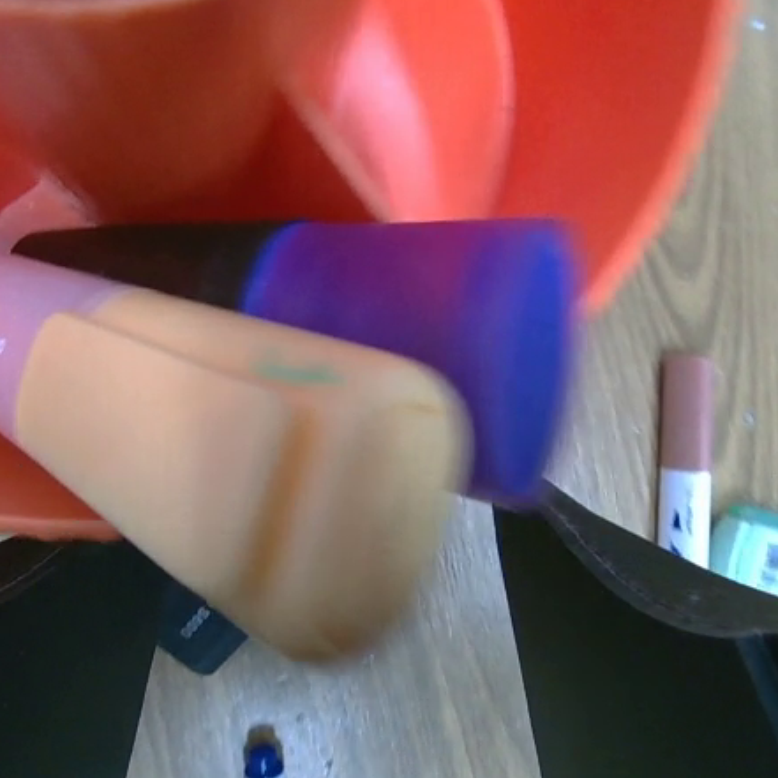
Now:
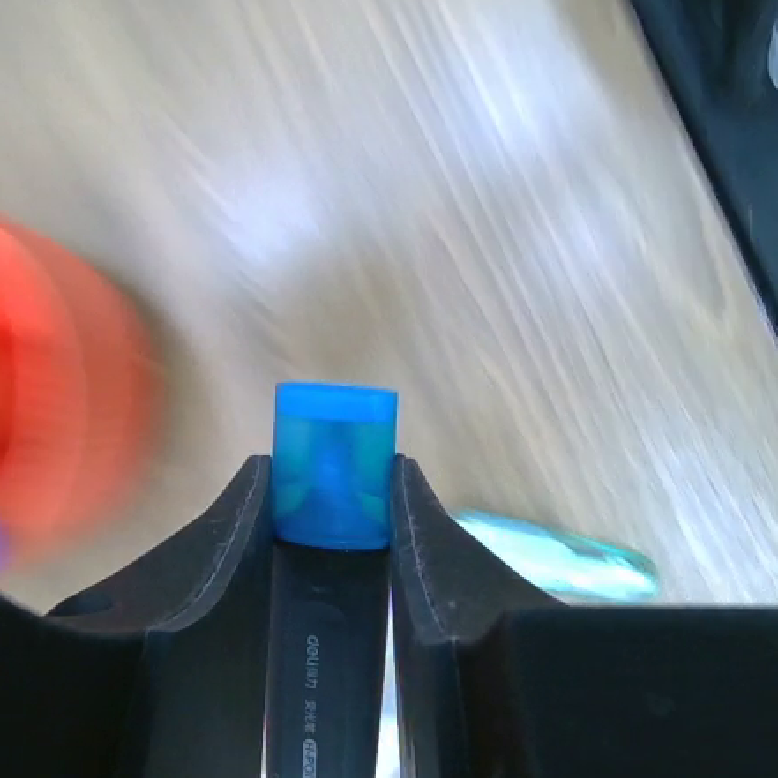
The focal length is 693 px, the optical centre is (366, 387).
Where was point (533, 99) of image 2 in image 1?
out of view
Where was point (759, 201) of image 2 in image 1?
out of view
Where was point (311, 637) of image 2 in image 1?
moved
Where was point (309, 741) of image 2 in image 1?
moved
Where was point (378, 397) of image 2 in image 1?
moved
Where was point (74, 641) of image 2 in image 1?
on the gripper
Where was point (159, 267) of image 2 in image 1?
out of view
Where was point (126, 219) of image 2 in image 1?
out of view
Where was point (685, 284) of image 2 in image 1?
out of view
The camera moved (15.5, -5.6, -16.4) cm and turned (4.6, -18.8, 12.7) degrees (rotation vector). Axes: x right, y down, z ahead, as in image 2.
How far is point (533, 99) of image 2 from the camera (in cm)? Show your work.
Same point in image 1: out of view, so can't triangulate
Depth by eye: about 30.9 cm
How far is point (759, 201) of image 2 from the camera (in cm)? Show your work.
Same point in image 1: out of view, so can't triangulate
Depth by eye: about 29.3 cm
